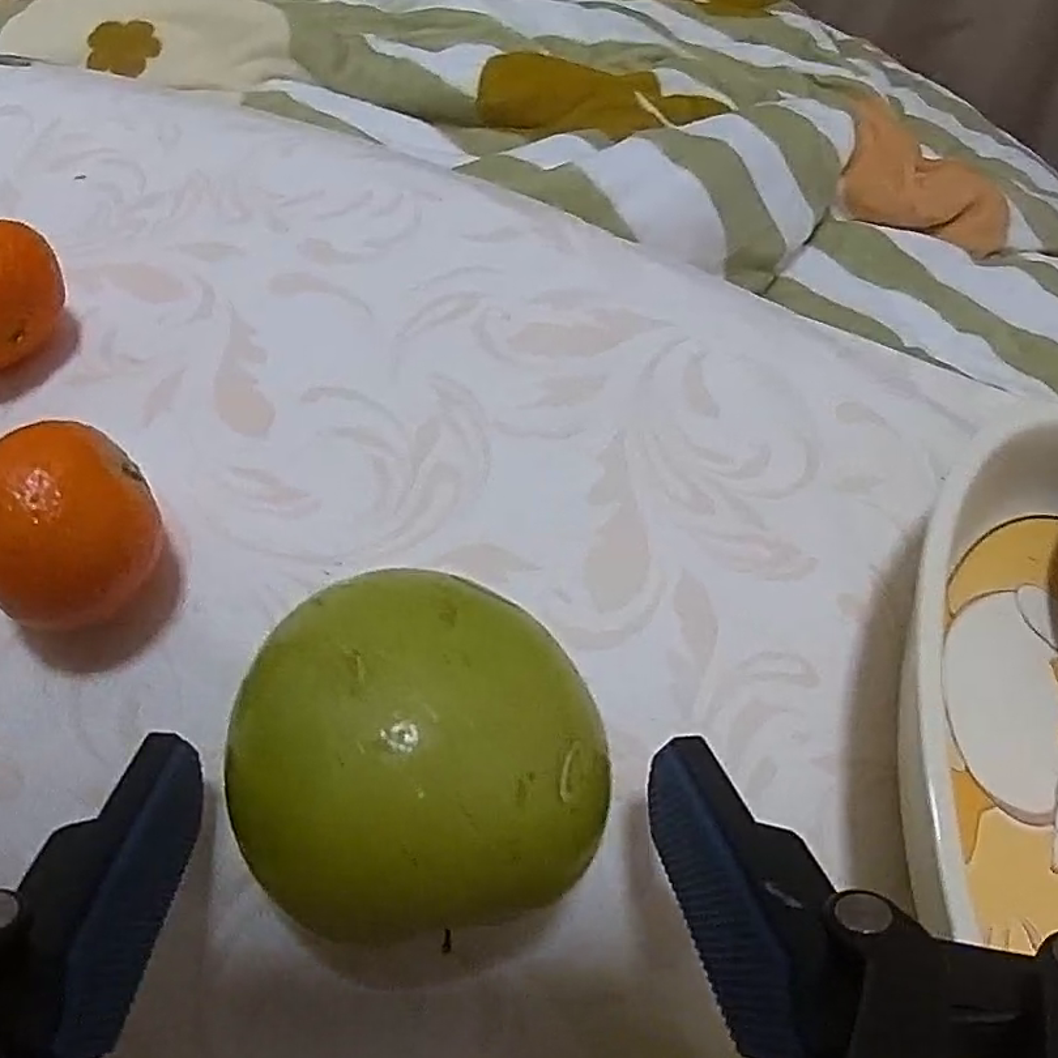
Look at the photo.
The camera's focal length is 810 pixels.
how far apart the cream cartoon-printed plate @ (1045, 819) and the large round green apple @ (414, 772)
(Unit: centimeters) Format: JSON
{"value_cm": 15.4}

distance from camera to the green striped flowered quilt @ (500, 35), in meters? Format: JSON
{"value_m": 0.585}

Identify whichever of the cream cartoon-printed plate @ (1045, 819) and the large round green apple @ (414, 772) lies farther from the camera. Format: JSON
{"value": "cream cartoon-printed plate"}

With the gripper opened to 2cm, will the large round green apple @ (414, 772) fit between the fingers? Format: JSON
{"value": false}

